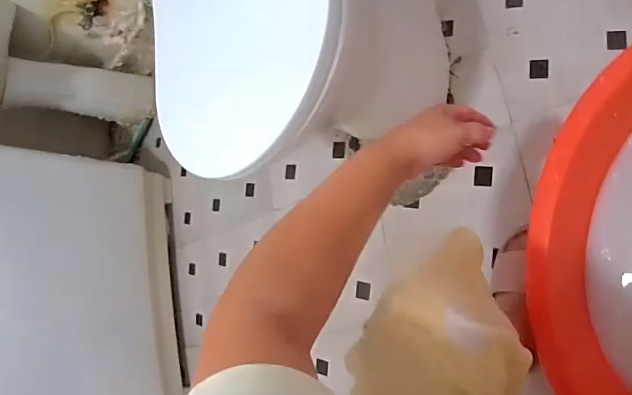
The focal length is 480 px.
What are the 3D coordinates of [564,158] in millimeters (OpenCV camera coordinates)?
(327, -53, 568)

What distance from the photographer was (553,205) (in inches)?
22.52

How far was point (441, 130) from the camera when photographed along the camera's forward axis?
42.5 cm

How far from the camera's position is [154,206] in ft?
4.479

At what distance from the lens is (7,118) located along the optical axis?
122.8cm

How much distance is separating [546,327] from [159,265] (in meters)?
1.063

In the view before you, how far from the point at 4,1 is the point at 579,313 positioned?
1508 millimetres

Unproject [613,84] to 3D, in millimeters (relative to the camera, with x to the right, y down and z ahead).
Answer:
(384, -151, 521)

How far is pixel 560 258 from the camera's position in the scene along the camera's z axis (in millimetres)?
575

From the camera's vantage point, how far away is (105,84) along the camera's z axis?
148.5 centimetres

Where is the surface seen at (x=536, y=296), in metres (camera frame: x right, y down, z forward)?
(0.288, 0.132, 0.568)

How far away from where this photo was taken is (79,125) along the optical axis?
5.032 feet

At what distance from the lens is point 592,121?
0.551 meters

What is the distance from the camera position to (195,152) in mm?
626
